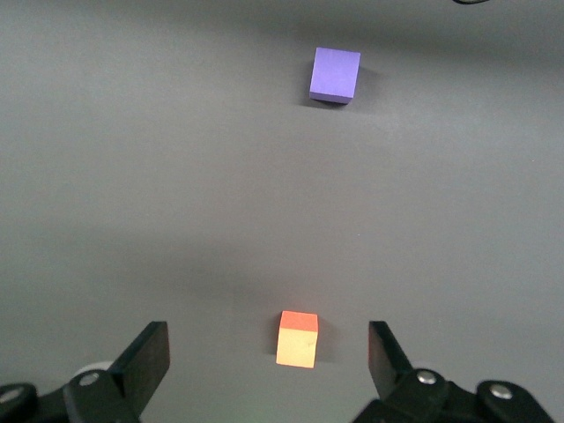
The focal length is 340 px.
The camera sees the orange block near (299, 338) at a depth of 53.3 centimeters.
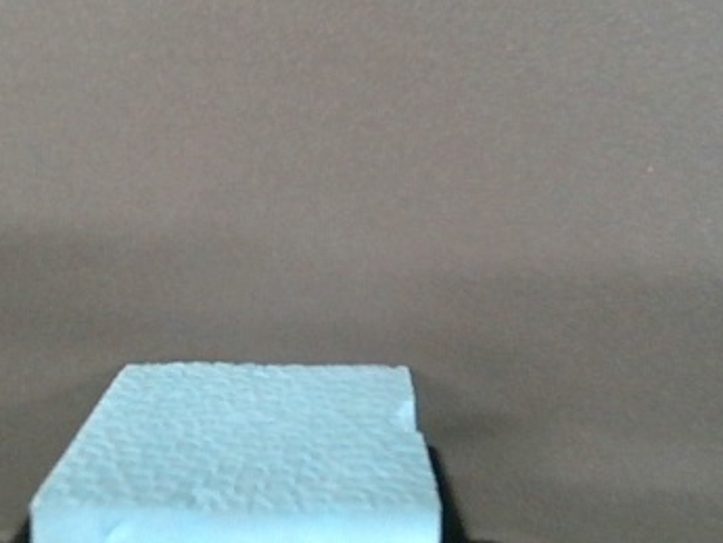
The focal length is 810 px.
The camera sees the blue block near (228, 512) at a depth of 11.1 centimeters.
